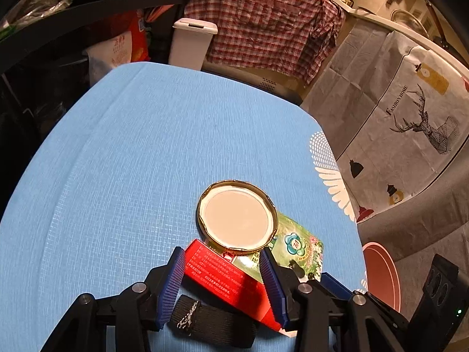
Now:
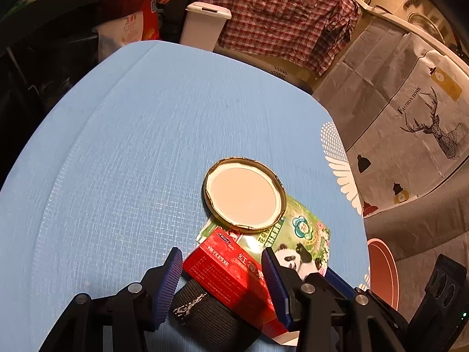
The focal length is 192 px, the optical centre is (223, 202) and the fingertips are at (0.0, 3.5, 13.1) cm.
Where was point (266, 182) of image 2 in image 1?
[257, 203]
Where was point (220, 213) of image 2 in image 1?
[214, 237]
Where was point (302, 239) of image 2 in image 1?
[295, 256]
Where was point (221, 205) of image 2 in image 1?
[215, 230]
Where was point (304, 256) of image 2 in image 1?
[297, 271]
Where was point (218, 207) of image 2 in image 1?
[211, 231]
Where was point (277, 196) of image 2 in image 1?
[268, 215]
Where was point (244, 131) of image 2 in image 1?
[233, 149]
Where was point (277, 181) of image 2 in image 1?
[268, 201]
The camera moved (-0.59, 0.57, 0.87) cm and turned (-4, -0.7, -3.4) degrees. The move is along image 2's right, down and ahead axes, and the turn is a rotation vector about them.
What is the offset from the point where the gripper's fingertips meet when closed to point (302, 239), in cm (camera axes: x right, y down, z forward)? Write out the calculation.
Same point in image 1: (295, 256)
Lens distortion: small
Without the rotation = (295, 256) rotated by (4, 0.7, 3.4) degrees = (293, 246)
Shift in x = 293 - 302 = -9 px, too small to triangulate
Estimated depth ≈ 17.1 cm
Right of the camera ≈ 7.6 cm
Down from the camera ≈ 3.5 cm
From the fingertips = (right, down, depth) - fingertips = (7.6, 3.5, 17.1) - (0.0, 3.5, 13.1) = (7.6, 0.0, 4.0) cm
Between the fingers? no
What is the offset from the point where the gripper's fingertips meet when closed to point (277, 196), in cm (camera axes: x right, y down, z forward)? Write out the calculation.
Same point in image 1: (268, 215)
Lens distortion: small
Without the rotation = (268, 215) rotated by (4, 0.7, 3.4) degrees = (270, 204)
Shift in y = 204 - 196 = 8 px, too small to triangulate
Estimated depth ≈ 18.3 cm
Right of the camera = (x - centre x) · depth / focal length = (277 - 223) · 18.3 / 192 = 5.1 cm
Down from the camera = (y - centre y) · depth / focal length = (196 - 202) · 18.3 / 192 = -0.6 cm
From the fingertips = (right, down, depth) - fingertips = (5.1, -0.6, 18.3) - (0.0, 3.5, 13.1) = (5.1, -4.1, 5.2) cm
Between the fingers? no
